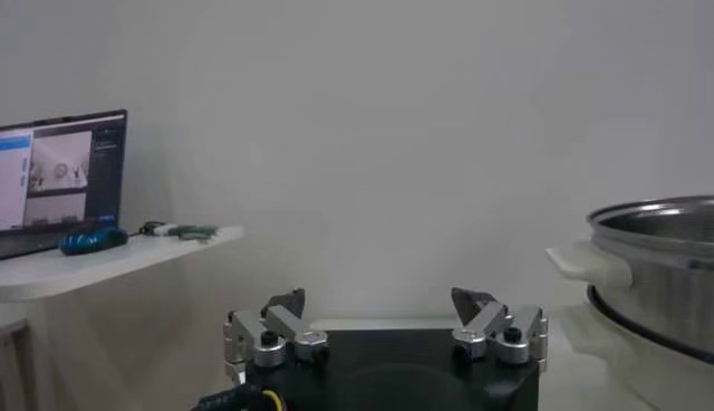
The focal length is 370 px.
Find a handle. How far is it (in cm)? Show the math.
Location: (584, 263)
Edges: (545, 252), (630, 271)
Span in pixels = √((630 - 545)² + (271 - 252)²) = 87 px
True span ≈ 7.2 cm
Depth = focal length × true span / span in pixels = 370 × 7.2 / 87 = 30.6 cm
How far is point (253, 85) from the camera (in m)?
0.72
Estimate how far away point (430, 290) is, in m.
0.69
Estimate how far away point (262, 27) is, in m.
0.70
